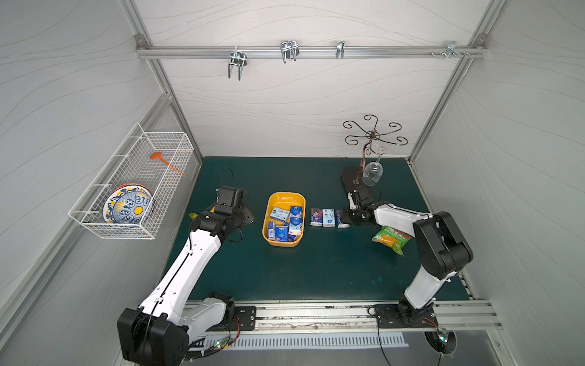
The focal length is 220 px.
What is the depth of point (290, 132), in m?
1.148
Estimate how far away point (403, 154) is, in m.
1.279
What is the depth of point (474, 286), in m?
0.861
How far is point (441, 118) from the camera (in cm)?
103.2
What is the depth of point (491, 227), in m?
0.768
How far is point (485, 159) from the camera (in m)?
0.796
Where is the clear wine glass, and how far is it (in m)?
(372, 174), 0.903 m
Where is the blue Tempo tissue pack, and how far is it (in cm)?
(281, 232), 90.1 cm
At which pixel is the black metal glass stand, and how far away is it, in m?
(352, 180), 1.119 m
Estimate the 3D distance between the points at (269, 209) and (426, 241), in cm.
63.0
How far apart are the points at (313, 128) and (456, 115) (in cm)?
62.3
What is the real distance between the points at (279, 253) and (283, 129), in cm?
59.8
